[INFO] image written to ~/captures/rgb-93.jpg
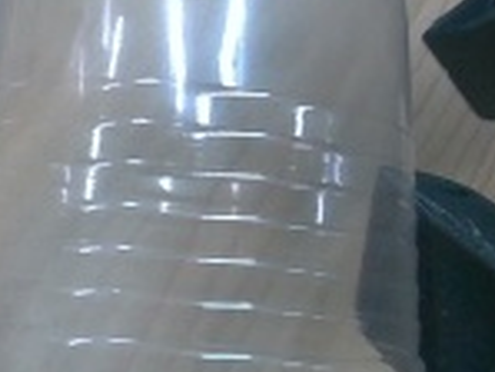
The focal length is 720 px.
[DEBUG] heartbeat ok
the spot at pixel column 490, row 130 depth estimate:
27 centimetres.
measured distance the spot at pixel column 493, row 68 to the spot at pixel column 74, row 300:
8 centimetres.
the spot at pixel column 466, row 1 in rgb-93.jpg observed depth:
12 centimetres.
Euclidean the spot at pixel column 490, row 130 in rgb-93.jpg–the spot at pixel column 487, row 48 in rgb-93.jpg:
16 centimetres.
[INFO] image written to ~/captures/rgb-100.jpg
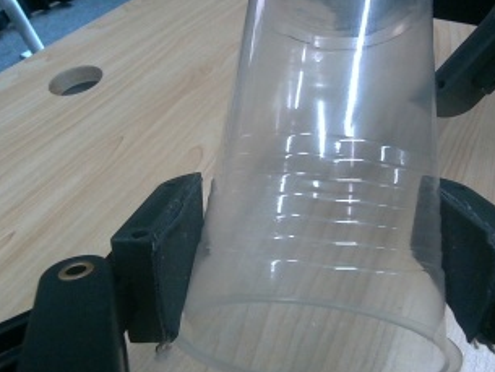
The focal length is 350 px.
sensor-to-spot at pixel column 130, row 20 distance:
42 centimetres.
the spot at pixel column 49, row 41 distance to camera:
173 centimetres.
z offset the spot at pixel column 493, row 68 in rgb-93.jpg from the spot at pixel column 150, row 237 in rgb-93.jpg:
5 centimetres.
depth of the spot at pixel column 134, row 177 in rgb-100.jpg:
25 centimetres.
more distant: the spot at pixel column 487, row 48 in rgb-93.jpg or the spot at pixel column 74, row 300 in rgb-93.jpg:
The spot at pixel column 487, row 48 in rgb-93.jpg.
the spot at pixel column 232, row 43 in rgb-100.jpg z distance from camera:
37 centimetres.
